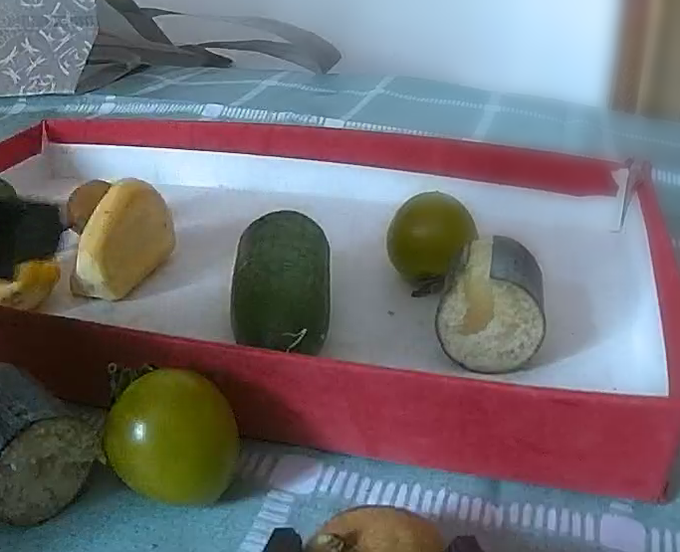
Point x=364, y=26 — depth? 792 millimetres
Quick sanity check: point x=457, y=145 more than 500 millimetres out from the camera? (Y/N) N
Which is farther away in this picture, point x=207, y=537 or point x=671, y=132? point x=671, y=132
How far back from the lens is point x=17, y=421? 163 millimetres
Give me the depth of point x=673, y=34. 612 millimetres
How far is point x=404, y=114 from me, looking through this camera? 520 millimetres
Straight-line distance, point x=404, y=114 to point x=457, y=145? 179 millimetres
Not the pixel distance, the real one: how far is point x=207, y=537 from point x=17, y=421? 55 millimetres
